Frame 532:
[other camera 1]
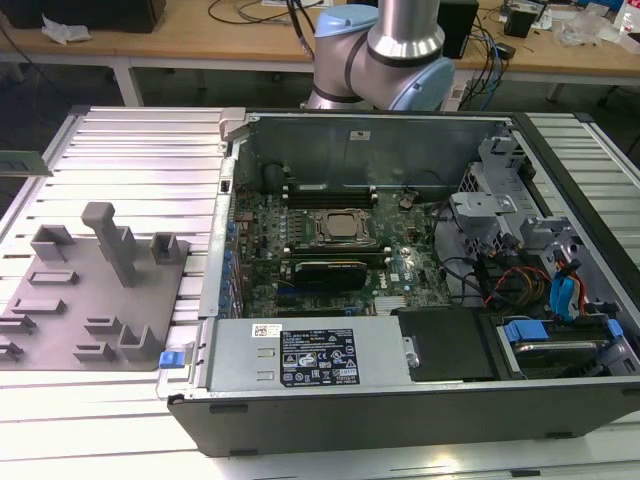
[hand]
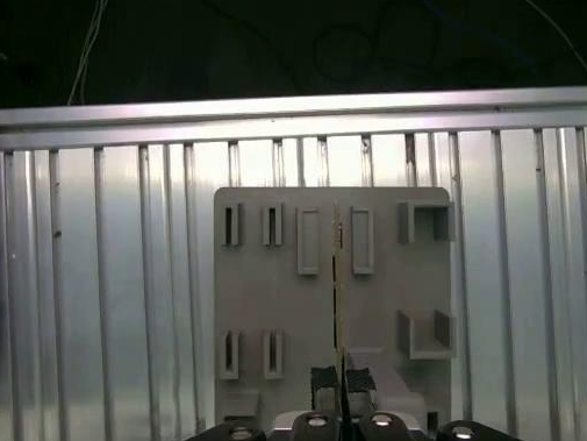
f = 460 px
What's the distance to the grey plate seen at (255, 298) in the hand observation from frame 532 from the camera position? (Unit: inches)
15.8 inches
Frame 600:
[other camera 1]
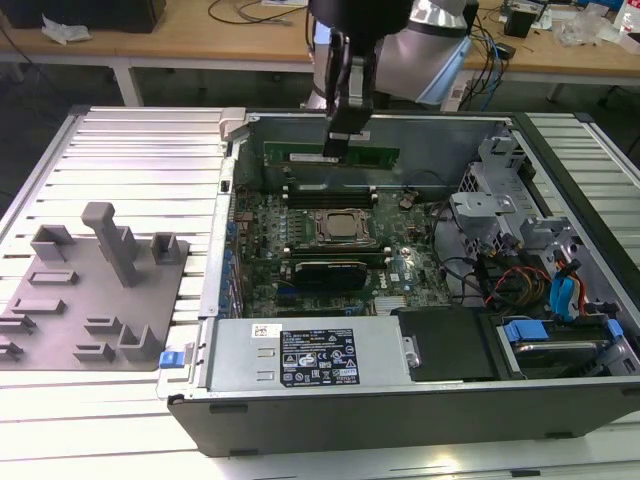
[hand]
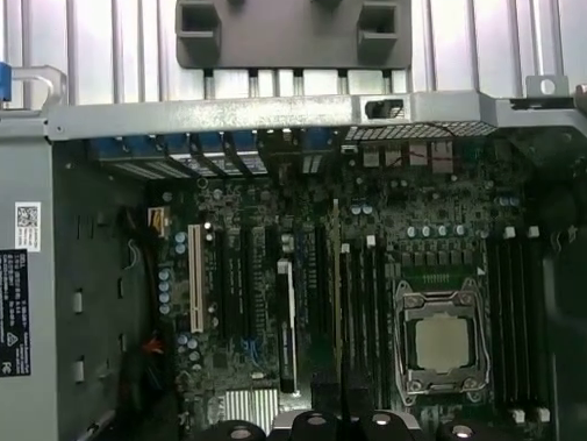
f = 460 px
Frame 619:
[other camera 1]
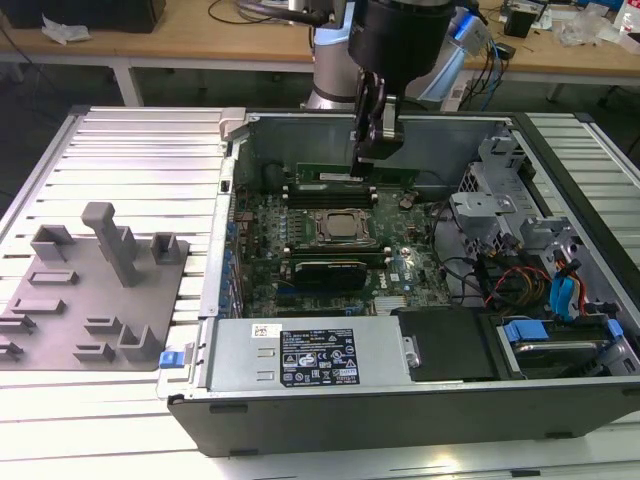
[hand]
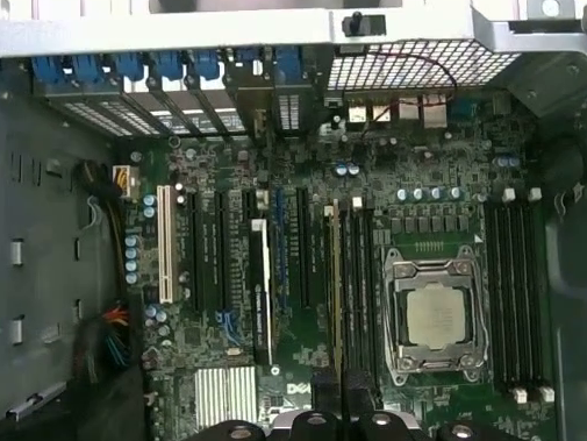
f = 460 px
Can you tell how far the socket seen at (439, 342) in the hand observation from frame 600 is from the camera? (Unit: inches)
14.7 inches
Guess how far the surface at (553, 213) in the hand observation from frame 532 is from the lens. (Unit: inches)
16.1 inches
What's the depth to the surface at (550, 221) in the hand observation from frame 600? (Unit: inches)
14.4 inches
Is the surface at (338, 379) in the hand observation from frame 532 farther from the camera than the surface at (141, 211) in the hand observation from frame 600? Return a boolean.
False
